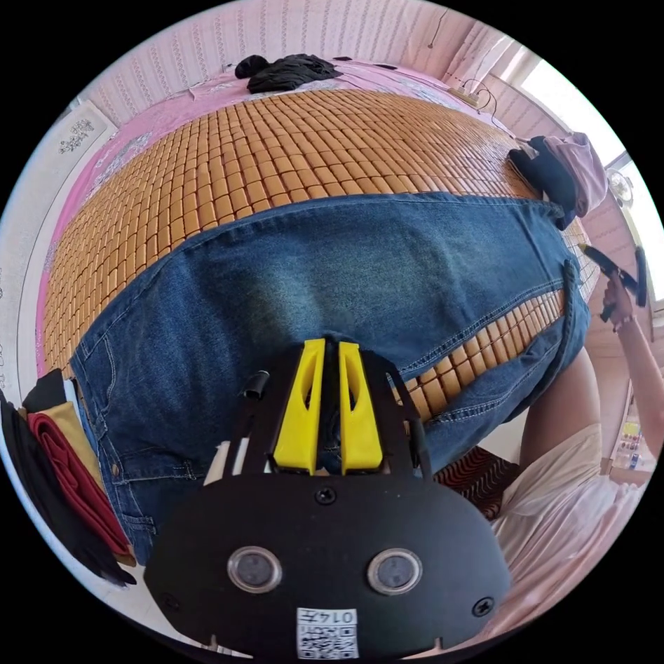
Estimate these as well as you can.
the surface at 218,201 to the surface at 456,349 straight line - 0.389 m
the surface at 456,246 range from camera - 0.238 m
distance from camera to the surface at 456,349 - 0.221 m
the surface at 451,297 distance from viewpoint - 0.219 m
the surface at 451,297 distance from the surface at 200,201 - 0.384 m
